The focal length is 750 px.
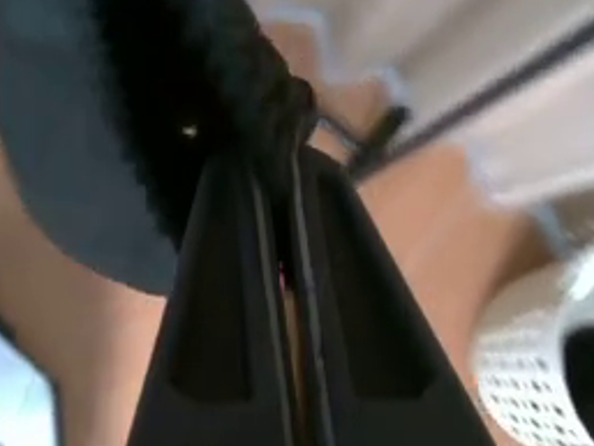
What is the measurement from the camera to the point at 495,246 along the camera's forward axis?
144.7 cm

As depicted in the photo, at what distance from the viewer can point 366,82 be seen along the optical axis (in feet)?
4.69

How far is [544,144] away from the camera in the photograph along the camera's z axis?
125.4 cm

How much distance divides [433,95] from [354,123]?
0.565 ft

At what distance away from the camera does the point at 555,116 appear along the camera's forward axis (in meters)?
1.21

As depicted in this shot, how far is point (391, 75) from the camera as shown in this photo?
1.42 meters

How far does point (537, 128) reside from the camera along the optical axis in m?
1.26

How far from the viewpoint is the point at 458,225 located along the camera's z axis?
1435mm

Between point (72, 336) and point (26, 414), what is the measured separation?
272mm

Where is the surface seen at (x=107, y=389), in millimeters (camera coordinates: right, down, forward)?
(-312, 272, 1216)

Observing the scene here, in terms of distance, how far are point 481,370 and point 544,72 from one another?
0.72m

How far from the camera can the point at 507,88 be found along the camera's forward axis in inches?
31.50

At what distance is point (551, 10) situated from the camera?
37.75 inches

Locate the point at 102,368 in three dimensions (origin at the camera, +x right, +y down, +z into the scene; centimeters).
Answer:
(-32.1, 23.9, 121.9)

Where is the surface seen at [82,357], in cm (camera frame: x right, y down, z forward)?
(-35.4, 22.0, 121.3)

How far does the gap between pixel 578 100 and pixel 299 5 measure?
0.50 m
